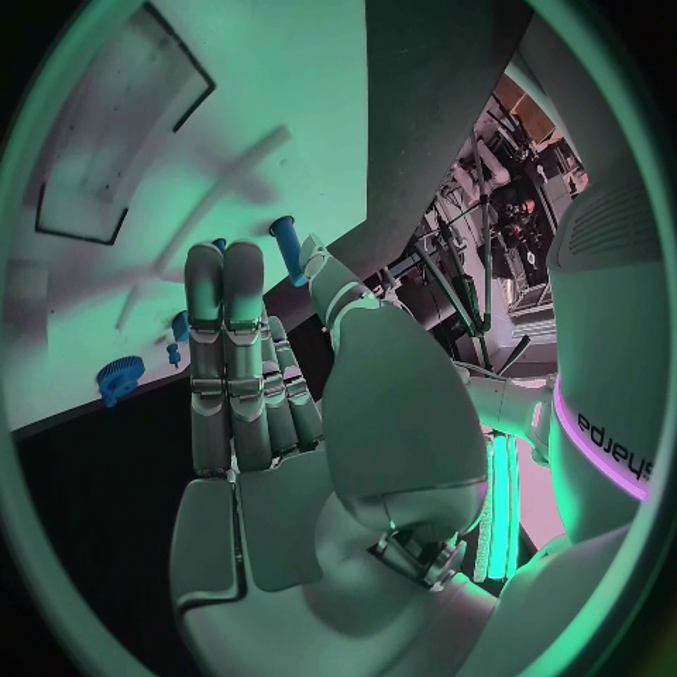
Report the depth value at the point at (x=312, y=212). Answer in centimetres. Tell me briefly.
The point at (x=312, y=212) appears at a camera distance of 15.3 centimetres.
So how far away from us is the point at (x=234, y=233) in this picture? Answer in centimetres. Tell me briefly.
The estimated depth of the point at (x=234, y=233) from the camera is 11.4 centimetres.
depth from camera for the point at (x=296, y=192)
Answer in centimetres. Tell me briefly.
The point at (x=296, y=192) appears at a camera distance of 12.0 centimetres.
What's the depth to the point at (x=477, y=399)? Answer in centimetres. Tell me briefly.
The depth of the point at (x=477, y=399) is 35.1 centimetres.
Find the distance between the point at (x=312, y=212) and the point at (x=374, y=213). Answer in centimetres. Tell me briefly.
The distance separating the point at (x=312, y=212) and the point at (x=374, y=213) is roughly 11.8 centimetres.
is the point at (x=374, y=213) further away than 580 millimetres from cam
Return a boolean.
False
